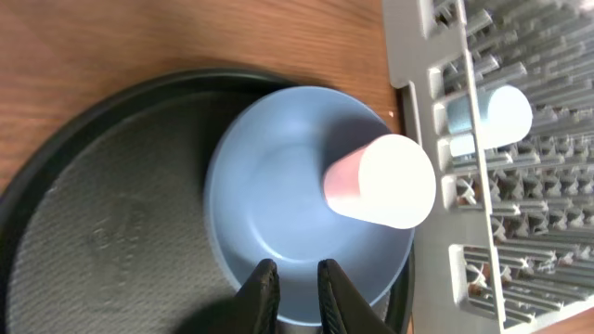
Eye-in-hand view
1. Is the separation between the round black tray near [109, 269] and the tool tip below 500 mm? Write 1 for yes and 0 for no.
1
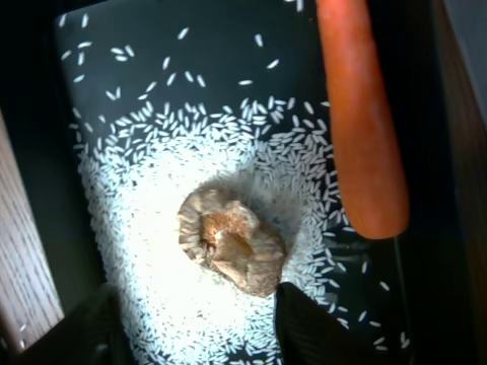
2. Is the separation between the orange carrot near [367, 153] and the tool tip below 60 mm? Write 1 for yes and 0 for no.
0
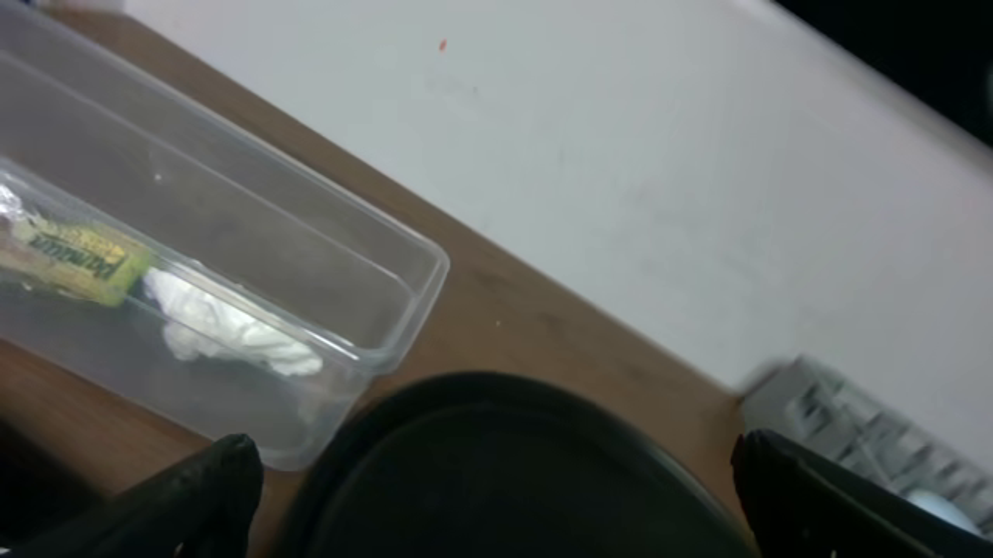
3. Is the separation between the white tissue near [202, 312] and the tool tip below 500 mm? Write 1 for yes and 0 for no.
1
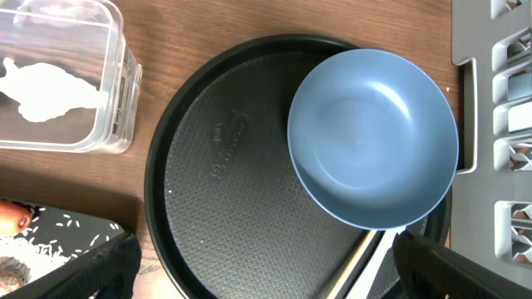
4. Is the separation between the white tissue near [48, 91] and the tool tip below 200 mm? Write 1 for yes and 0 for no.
0
